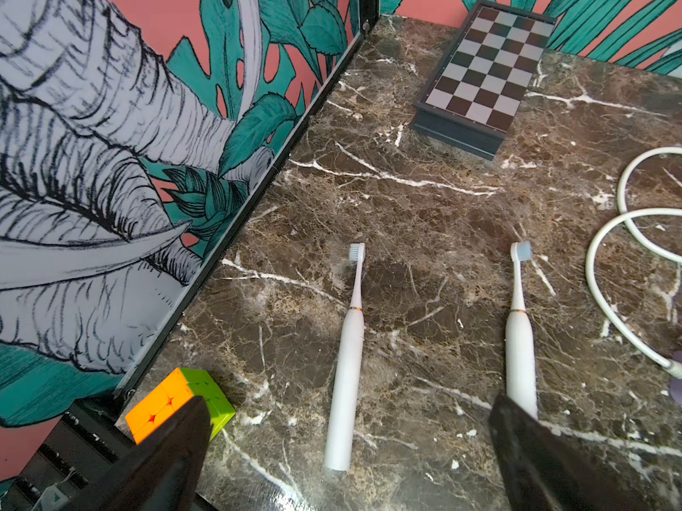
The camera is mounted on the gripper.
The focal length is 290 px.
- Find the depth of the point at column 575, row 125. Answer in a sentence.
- Along the camera's viewing axis, the point at column 575, row 125 is 15.3 inches out.
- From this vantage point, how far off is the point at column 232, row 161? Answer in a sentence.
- The depth at the point at column 232, row 161 is 15.5 inches.
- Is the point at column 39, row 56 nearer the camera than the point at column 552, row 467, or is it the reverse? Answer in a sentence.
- The nearer to the camera, of the point at column 39, row 56 and the point at column 552, row 467, is the point at column 552, row 467.
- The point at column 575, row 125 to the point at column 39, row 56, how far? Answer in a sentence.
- distance from the point at column 575, row 125 to the point at column 39, row 56 is roughly 22.3 inches
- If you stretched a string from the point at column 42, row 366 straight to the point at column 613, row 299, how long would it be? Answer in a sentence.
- The point at column 42, row 366 and the point at column 613, row 299 sit about 22.6 inches from each other.
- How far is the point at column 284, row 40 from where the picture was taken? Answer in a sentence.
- Measured from the camera, the point at column 284, row 40 is 15.3 inches away.
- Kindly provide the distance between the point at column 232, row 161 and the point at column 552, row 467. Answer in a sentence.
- The distance separating the point at column 232, row 161 and the point at column 552, row 467 is roughly 16.4 inches.
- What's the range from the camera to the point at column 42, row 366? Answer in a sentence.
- The distance between the lens and the point at column 42, row 366 is 10.8 inches.
